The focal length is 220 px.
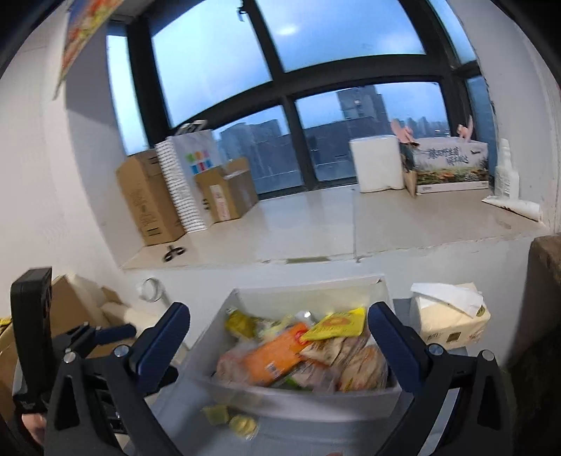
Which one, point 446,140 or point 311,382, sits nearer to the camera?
point 311,382

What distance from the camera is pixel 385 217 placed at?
481 millimetres

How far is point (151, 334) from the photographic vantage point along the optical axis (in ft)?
0.244

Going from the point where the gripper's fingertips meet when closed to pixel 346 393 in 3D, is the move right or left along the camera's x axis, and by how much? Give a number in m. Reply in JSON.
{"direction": "right", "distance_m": 0.070}

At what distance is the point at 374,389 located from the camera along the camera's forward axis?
7.15 inches

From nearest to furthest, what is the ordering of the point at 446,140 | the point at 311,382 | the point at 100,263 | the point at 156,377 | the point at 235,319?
the point at 156,377
the point at 311,382
the point at 235,319
the point at 446,140
the point at 100,263

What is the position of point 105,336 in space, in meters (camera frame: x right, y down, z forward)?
(-0.191, 0.105, 0.166)

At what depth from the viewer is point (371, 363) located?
0.209 metres

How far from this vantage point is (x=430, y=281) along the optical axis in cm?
35.1

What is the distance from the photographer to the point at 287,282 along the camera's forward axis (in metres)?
0.465

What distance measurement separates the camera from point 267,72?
2.339 feet

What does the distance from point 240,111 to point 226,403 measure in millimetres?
998

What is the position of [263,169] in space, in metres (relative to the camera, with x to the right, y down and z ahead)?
(-0.060, -0.340, 0.956)

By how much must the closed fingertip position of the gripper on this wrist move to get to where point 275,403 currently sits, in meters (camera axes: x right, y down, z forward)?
(-0.002, 0.164, 0.084)

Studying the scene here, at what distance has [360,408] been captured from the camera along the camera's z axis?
0.183 meters

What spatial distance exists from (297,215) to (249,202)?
0.302 m

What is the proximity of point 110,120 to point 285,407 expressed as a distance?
3.937ft

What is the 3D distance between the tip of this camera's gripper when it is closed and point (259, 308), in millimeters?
309

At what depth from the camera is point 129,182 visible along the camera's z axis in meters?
0.718

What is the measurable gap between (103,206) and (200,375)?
816 mm

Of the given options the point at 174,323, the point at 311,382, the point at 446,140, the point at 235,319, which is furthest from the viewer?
the point at 446,140

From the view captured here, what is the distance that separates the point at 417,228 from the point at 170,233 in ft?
2.689

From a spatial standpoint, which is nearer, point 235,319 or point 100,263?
point 235,319

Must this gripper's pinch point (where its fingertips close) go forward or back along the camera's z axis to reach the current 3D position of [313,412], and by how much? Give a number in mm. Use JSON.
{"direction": "forward", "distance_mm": 81}

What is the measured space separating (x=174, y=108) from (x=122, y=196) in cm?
56.4

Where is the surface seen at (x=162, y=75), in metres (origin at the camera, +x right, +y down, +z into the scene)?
(-0.657, -0.960, 0.820)
